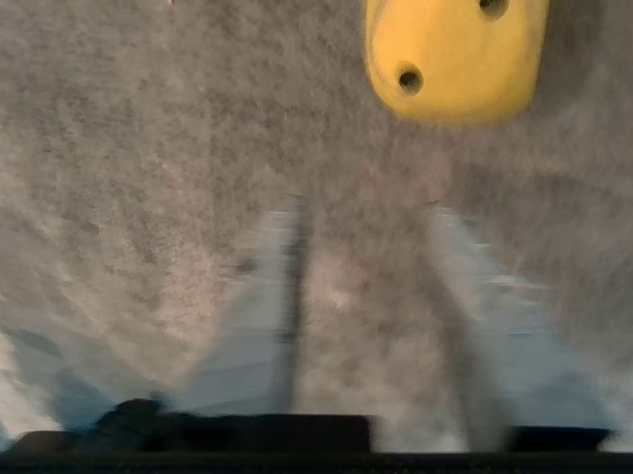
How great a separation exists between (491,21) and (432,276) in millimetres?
137

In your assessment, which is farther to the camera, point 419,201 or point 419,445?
point 419,445

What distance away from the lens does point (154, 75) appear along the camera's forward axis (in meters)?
0.228

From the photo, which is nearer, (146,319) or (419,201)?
(419,201)

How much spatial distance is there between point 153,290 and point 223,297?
0.224ft

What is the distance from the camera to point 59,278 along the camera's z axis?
381 millimetres

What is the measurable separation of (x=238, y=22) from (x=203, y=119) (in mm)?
56

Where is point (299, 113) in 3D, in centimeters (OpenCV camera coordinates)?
(-0.8, -5.9, 20.6)

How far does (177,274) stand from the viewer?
0.312 m

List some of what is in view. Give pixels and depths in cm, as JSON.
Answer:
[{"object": "yellow die", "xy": [455, 60], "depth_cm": 12.3}]

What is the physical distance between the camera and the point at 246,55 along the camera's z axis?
0.661ft

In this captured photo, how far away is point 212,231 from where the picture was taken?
0.897 ft

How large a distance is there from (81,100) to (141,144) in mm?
44

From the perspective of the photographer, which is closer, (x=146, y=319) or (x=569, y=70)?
(x=569, y=70)

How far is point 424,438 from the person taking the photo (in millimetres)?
298

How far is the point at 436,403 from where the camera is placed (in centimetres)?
27.5

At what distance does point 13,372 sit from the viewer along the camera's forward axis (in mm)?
559

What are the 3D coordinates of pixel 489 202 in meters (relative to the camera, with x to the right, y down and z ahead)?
(0.079, -0.016, 0.191)
